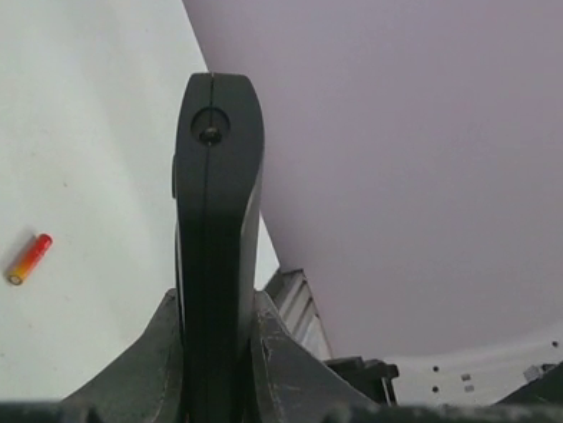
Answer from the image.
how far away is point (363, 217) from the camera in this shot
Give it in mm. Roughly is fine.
825 millimeters
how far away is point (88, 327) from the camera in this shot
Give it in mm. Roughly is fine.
389 millimeters
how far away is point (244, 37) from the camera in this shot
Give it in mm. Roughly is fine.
796 millimeters
